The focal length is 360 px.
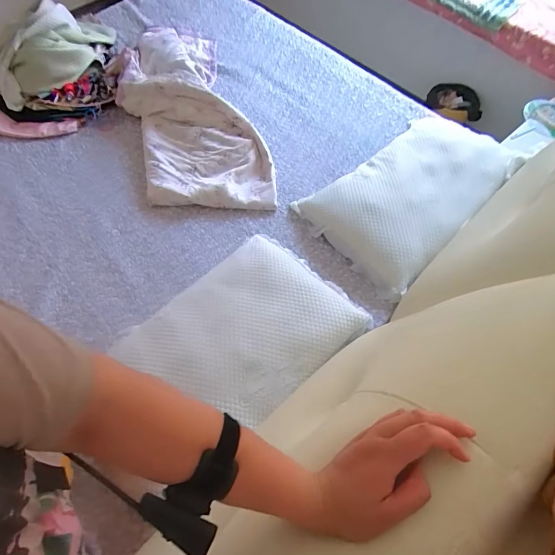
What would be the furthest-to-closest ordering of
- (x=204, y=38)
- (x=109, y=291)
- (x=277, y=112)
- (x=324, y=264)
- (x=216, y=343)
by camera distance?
(x=204, y=38) → (x=277, y=112) → (x=324, y=264) → (x=109, y=291) → (x=216, y=343)

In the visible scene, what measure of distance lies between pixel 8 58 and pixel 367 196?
138.5cm

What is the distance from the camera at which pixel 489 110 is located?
1812mm

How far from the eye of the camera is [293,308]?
37.68 inches

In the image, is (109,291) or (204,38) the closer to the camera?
(109,291)

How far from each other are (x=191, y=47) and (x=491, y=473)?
5.500 feet

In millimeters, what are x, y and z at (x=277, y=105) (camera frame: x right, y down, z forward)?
(-8, -667, 1418)

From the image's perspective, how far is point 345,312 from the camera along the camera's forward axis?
0.970m

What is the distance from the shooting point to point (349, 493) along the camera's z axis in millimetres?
329

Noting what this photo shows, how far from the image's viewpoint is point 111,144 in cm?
128.2

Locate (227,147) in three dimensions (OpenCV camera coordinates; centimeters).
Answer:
(-17.2, -43.1, 119.8)

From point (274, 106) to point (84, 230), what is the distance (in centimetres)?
84.5

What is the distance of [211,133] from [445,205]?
77.6 cm

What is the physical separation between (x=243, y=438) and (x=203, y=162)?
104.5 cm

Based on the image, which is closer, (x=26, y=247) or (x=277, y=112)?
(x=26, y=247)

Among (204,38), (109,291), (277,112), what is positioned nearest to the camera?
(109,291)

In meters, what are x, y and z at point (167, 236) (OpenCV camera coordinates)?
(-0.356, -0.128, 1.119)

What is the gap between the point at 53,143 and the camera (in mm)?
1248

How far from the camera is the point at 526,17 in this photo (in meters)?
1.630

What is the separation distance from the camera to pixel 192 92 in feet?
3.964

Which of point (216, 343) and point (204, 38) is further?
point (204, 38)

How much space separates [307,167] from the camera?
128.7 cm

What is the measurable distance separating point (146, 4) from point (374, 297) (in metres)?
1.725
